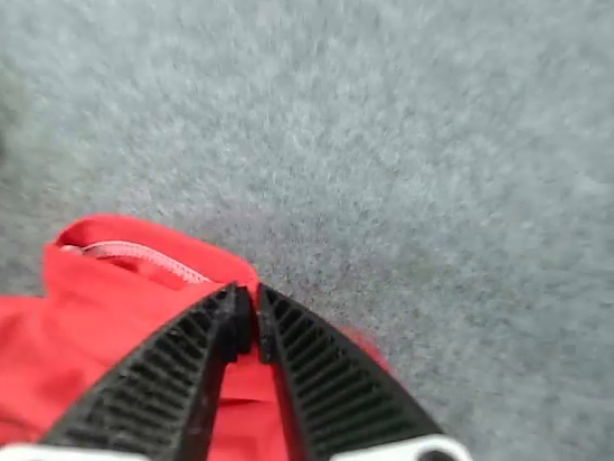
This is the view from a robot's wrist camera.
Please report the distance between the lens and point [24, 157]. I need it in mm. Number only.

254

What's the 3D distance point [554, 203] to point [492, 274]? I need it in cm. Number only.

4.4

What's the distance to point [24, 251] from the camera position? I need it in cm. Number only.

24.7

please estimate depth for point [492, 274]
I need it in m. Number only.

0.234

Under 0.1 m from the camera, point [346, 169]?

no

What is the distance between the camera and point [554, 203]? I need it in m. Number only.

0.238

